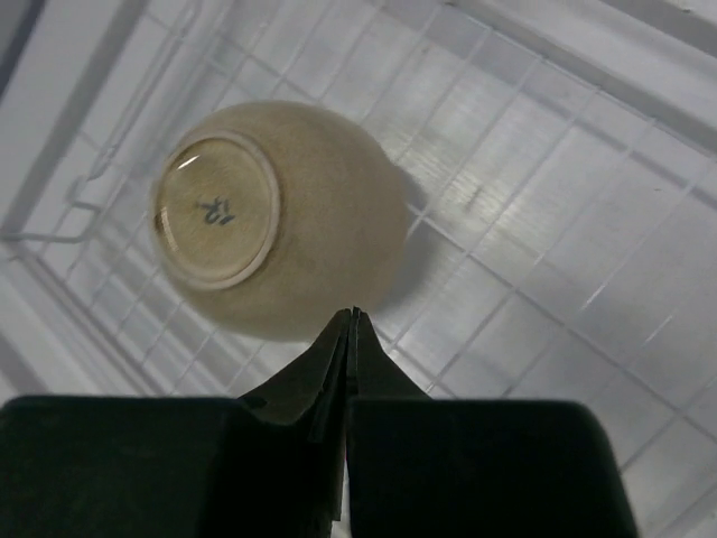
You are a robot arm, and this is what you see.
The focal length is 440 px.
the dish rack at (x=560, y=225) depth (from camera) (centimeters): 22.5
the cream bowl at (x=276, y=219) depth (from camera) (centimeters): 15.1
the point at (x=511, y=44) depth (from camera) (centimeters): 23.3
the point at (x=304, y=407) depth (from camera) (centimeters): 7.1
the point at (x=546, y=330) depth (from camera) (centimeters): 22.7
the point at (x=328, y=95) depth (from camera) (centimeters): 26.8
